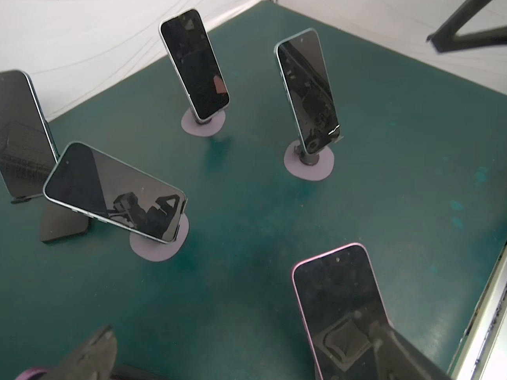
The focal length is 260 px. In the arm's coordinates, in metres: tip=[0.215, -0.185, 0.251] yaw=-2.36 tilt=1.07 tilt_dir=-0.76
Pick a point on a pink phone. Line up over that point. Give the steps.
Pink phone: pixel (337, 292)
Where the gripper would land: (250, 373)
Error right in the image ≈ 0.077 m
Error up in the image ≈ 0.049 m
Image right, in the arm's axes = (cos(yaw), sin(yaw)) = (cos(-2.36), sin(-2.36)) = (-0.710, -0.704)
Image up, in the arm's axes = (-sin(yaw), cos(yaw)) = (0.704, -0.710)
Move = error right × image right + error up × image up = 0.077 × (-0.710, -0.704) + 0.049 × (0.704, -0.710) = (-0.020, -0.089) m
Goal = tip + move = (0.215, -0.185) + (-0.020, -0.089) = (0.195, -0.274) m
Distance to move = √((-0.020)² + (-0.089)²) = 0.091 m
Lined up to begin with (within 0.02 m)? 0.091 ≥ 0.02, so no
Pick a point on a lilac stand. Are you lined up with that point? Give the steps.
Lilac stand: pixel (196, 129)
Where the gripper would land: (250, 373)
Error right in the image ≈ -0.093 m
Error up in the image ≈ 0.363 m
Image right, in the arm's axes = (cos(yaw), sin(yaw)) = (cos(-2.36), sin(-2.36)) = (-0.710, -0.704)
Image up, in the arm's axes = (-sin(yaw), cos(yaw)) = (0.704, -0.710)
Move = error right × image right + error up × image up = -0.093 × (-0.710, -0.704) + 0.363 × (0.704, -0.710) = (0.322, -0.192) m
Goal = tip + move = (0.215, -0.185) + (0.322, -0.192) = (0.537, -0.377) m
Distance to move = √(0.322² + (-0.192)²) = 0.375 m
Lined up (within 0.02 m)? 0.375 ≥ 0.02, so no
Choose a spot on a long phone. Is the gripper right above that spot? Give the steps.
Long phone: pixel (183, 35)
Where the gripper would land: (250, 373)
Error right in the image ≈ -0.088 m
Error up in the image ≈ 0.389 m
Image right, in the arm's axes = (cos(yaw), sin(yaw)) = (cos(-2.36), sin(-2.36)) = (-0.710, -0.704)
Image up, in the arm's axes = (-sin(yaw), cos(yaw)) = (0.704, -0.710)
Move = error right × image right + error up × image up = -0.088 × (-0.710, -0.704) + 0.389 × (0.704, -0.710) = (0.336, -0.214) m
Goal = tip + move = (0.215, -0.185) + (0.336, -0.214) = (0.551, -0.399) m
Distance to move = √(0.336² + (-0.214)²) = 0.398 m
Lined up (within 0.02 m)? 0.398 ≥ 0.02, so no
